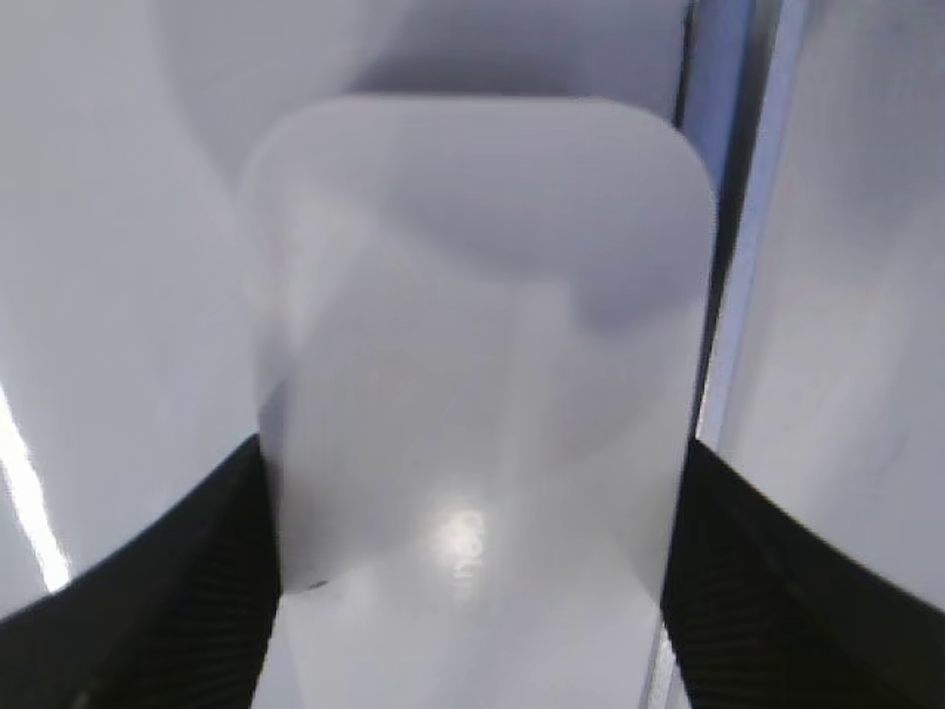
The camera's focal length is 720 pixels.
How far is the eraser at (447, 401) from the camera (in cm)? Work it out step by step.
Real span: about 6.0 cm
Endpoints: (260, 401), (691, 401)
Span in the image = 691 - 260 = 431 px
Distance from the camera = focal length * real span / span in the image = 720 * 6.0 / 431 = 10.0 cm
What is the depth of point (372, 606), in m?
0.113
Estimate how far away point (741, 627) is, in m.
0.088
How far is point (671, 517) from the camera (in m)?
0.107
